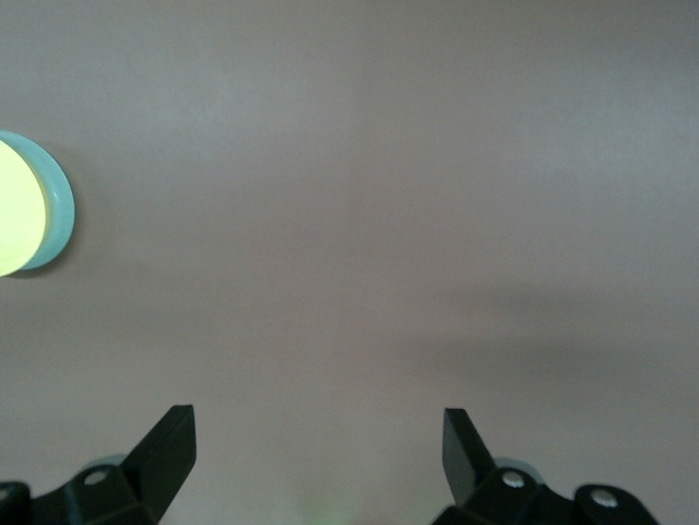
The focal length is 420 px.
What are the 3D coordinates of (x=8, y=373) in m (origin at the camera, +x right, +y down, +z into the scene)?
(-0.495, 0.157, 0.602)

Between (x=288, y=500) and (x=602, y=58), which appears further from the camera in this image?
(x=288, y=500)

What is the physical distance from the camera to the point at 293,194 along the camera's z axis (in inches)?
21.19

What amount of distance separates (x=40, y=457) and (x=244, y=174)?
0.525m

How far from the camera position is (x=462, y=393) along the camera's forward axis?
22.81 inches

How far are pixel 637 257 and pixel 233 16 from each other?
586 mm

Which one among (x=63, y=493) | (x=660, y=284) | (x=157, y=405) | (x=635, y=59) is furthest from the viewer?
(x=157, y=405)

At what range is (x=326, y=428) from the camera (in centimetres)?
59.8

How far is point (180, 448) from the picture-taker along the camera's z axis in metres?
0.137

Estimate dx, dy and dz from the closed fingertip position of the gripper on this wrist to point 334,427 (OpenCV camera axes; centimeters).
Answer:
(-1.4, 17.1, 43.3)

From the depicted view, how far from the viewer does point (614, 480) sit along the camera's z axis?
23.23 inches

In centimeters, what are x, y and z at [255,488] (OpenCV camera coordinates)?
(-14.4, 33.1, 62.0)

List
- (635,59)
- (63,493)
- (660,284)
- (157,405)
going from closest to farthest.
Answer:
(63,493) < (635,59) < (660,284) < (157,405)

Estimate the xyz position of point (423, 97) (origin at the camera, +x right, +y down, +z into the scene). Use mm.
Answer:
(86, -202, 512)

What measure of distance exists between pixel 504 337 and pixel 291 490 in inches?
14.93

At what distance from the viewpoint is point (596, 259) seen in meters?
0.540

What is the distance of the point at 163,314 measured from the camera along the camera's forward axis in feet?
1.894

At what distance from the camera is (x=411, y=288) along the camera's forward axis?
0.556 metres

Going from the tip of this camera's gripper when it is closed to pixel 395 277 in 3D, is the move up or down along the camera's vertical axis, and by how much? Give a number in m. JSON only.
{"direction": "up", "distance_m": 0.043}

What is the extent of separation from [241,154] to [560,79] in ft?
1.312

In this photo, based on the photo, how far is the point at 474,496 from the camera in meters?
0.101

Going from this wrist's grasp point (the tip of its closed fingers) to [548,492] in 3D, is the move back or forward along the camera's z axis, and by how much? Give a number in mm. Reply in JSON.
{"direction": "back", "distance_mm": 58}

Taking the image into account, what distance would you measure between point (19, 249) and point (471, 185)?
573 mm

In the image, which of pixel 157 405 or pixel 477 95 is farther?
pixel 157 405

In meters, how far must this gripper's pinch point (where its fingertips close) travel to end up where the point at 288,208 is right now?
0.407

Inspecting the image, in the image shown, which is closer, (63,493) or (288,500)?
(63,493)

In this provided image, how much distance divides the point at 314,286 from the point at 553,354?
0.334 meters
